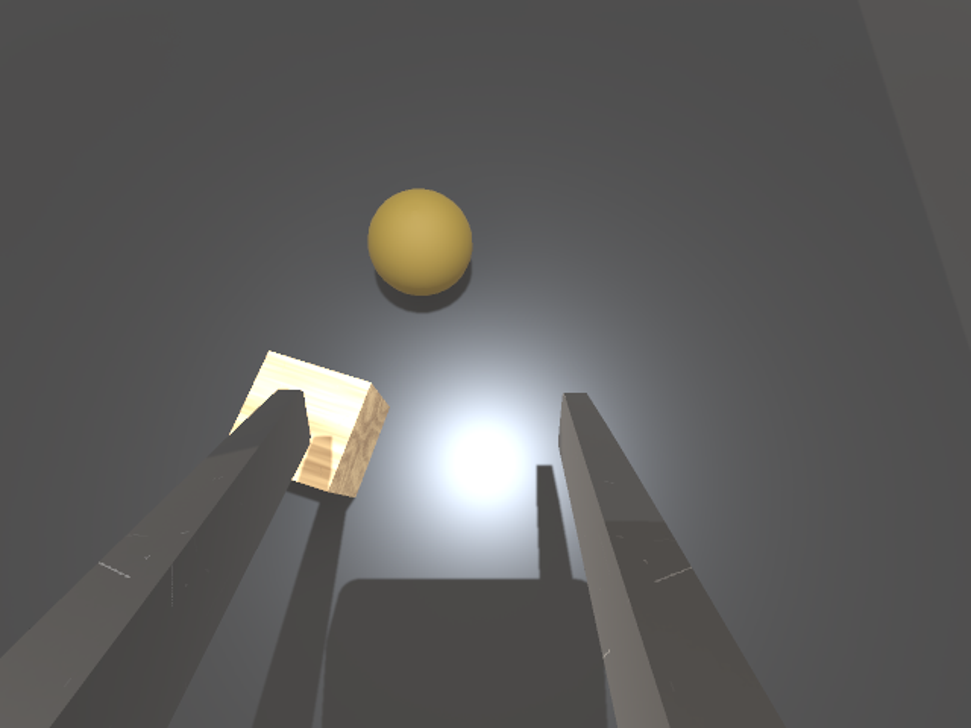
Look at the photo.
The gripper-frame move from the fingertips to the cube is four centimetres left, two centimetres down and three centimetres forward.
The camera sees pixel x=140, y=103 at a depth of twenty-five centimetres.
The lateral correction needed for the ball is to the left.
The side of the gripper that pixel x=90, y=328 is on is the left.
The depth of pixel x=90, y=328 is twenty-two centimetres.
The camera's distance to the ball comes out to nineteen centimetres.
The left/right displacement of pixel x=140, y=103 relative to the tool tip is sixteen centimetres left.
